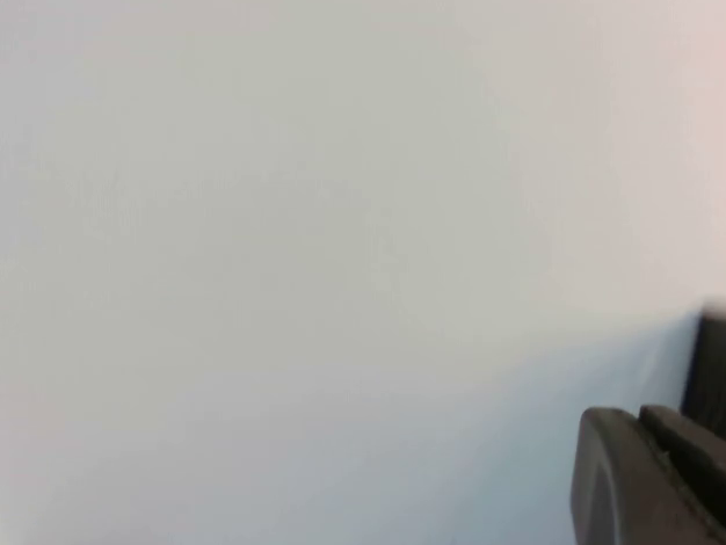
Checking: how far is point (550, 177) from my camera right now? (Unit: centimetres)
59.3 cm.
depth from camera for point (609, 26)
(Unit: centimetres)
57.7 cm.
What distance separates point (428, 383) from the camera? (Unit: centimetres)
60.8 cm.
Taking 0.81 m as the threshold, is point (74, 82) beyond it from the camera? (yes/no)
No.
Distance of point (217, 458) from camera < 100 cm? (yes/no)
Yes.
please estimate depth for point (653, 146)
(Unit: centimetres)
59.9 cm.
